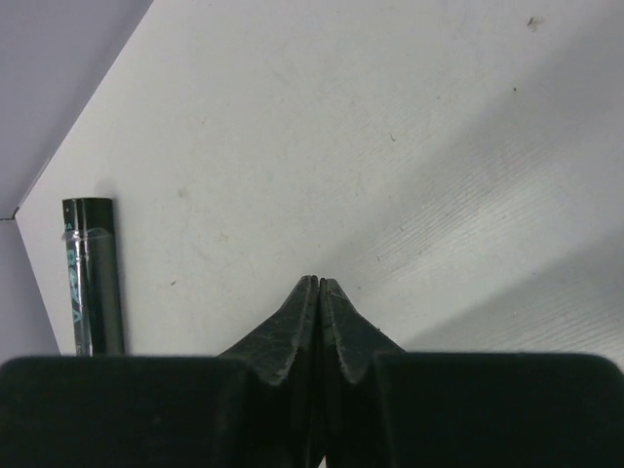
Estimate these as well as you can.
From the lens, the spot at column 447, row 147 is about 37.1 cm away.
The distance from the camera to the spot at column 340, row 70 is 42.9 cm.
The direct distance between the spot at column 287, row 448 and the spot at column 340, row 70 works out to 41.8 cm.
From where the picture was taken, the spot at column 185, row 322 is about 59.8 cm away.
distance from the spot at column 226, row 21 to the spot at column 185, row 322 is roughly 39.8 cm
Ranking the spot at column 287, row 448 and the spot at column 147, row 20 by depth, the farther comes out as the spot at column 147, row 20.
